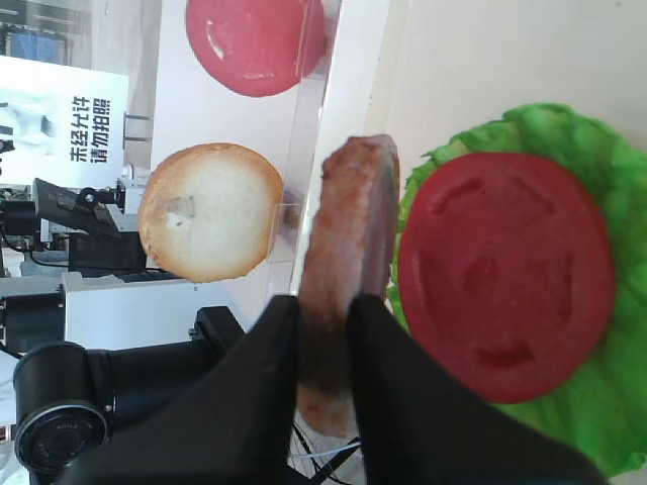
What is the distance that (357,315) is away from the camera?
10.7 cm

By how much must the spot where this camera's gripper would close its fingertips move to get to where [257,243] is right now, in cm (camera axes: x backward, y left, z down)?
(-21.7, 4.7, -1.4)

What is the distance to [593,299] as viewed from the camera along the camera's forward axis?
0.140 metres

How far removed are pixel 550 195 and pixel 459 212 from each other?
3.4cm

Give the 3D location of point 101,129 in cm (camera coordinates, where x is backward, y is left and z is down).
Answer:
(-264.8, 119.8, -51.4)

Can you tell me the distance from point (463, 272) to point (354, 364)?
0.080 meters

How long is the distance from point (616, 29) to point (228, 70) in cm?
19.4

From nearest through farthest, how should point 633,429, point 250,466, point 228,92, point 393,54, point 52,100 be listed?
1. point 250,466
2. point 633,429
3. point 393,54
4. point 228,92
5. point 52,100

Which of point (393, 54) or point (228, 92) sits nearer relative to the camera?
point (393, 54)

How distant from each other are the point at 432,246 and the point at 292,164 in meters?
0.157

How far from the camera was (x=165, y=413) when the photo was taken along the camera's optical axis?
7.0 centimetres

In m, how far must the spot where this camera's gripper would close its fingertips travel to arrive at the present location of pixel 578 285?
0.076

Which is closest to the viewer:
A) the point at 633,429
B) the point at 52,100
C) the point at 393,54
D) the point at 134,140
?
the point at 633,429

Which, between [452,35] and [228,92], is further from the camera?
[228,92]

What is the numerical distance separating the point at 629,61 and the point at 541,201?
0.053 meters

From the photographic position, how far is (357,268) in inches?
4.31

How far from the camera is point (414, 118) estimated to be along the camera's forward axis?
0.788 ft

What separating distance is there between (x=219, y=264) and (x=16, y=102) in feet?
8.530

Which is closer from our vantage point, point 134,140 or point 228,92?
point 228,92

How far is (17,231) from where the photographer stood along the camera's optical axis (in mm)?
1395

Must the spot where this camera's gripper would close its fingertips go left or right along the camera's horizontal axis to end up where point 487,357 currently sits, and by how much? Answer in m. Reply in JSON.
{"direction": "right", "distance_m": 0.055}

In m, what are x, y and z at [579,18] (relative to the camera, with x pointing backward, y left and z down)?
(-0.170, -0.086, -0.071)

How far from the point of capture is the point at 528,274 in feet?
0.510

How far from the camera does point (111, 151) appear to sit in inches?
106.64

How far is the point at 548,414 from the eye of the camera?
158mm

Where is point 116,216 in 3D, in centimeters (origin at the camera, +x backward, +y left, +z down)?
(-121.0, 51.1, -2.3)

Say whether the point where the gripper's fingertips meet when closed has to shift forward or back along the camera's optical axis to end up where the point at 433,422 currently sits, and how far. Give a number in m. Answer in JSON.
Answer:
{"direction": "back", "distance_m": 0.056}
